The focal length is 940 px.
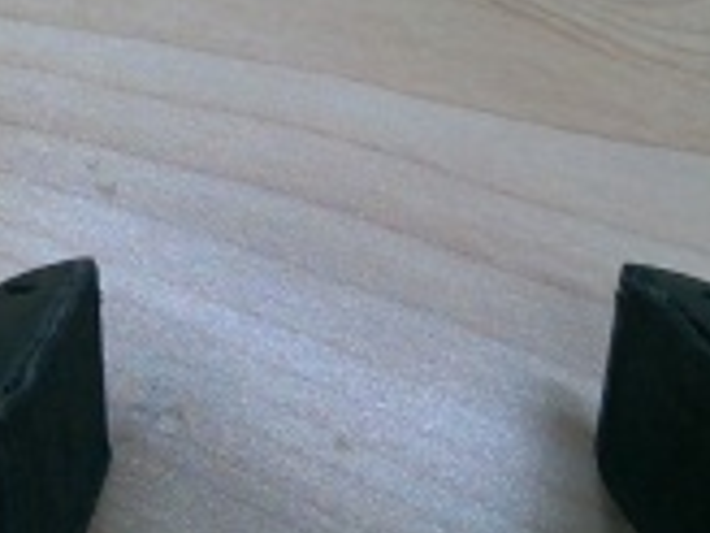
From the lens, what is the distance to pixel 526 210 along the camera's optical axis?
126 millimetres

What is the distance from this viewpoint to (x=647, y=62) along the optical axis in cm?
14.1

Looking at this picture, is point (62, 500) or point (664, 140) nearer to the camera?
point (62, 500)

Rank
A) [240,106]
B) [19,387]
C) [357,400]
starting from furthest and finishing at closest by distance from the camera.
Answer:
[240,106] > [357,400] > [19,387]

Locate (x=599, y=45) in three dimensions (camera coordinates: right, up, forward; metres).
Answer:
(0.036, 0.032, 0.143)

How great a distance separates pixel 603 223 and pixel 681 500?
5.2cm

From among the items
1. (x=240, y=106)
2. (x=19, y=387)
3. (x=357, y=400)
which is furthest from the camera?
(x=240, y=106)

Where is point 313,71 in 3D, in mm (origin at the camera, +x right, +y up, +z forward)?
(-6, 28, 136)

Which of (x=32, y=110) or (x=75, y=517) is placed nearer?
(x=75, y=517)

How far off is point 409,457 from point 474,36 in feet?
0.218

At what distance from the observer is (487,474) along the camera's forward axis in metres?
0.107

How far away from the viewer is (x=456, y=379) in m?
0.113

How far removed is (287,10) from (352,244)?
42 mm

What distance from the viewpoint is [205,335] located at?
0.113 meters

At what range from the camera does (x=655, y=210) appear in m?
0.128

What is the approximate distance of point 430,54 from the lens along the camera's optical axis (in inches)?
5.50

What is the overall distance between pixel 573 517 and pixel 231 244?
0.052 metres

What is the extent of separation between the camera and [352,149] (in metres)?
0.130

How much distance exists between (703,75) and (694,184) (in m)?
0.020

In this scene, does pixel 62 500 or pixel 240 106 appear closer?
pixel 62 500

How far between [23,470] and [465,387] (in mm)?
58

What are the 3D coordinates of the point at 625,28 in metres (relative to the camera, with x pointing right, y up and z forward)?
(0.040, 0.035, 0.145)

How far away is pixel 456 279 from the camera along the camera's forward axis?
0.120m
